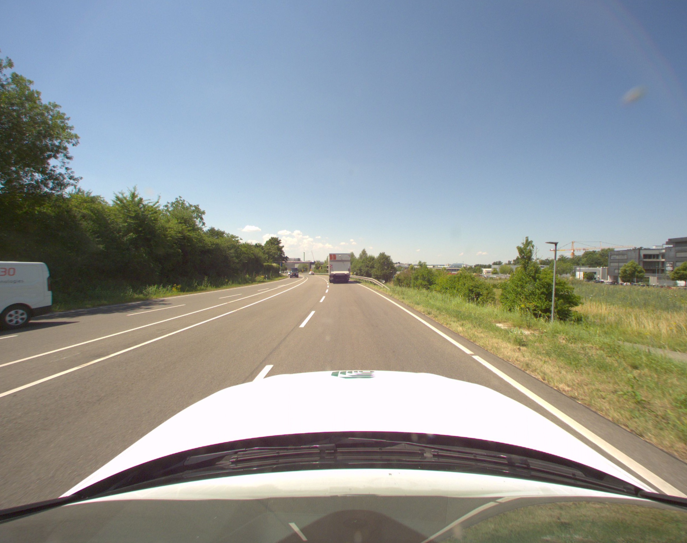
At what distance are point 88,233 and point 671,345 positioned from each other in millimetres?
30574

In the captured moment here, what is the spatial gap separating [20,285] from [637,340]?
2283cm

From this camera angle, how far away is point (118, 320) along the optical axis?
890 cm

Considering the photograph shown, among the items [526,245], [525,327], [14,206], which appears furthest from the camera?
[526,245]

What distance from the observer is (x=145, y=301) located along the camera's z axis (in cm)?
1579

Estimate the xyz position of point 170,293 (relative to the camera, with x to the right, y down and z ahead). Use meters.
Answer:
(-12.31, 1.57, 19.16)

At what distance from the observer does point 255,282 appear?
38008 millimetres

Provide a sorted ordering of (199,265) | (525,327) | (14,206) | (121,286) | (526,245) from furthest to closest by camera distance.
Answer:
(199,265), (121,286), (526,245), (14,206), (525,327)

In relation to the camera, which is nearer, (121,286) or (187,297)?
(187,297)

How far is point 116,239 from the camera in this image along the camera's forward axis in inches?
788

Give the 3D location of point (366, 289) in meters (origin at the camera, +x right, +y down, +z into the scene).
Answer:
(2.02, 1.51, 22.96)

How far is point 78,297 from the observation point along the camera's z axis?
372 inches

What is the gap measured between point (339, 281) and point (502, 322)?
2407 cm

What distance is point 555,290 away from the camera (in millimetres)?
15574

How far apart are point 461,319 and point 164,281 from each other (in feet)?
82.7

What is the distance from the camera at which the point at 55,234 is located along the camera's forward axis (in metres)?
14.8

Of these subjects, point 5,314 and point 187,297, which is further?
point 187,297

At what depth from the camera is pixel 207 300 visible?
50.5 feet

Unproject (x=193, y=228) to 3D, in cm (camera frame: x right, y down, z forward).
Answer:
(-1607, -457, 2885)

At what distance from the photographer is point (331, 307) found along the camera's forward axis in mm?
11340

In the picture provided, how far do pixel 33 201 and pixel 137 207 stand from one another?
6.75 metres

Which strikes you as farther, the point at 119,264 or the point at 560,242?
the point at 119,264

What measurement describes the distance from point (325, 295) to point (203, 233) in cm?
2806
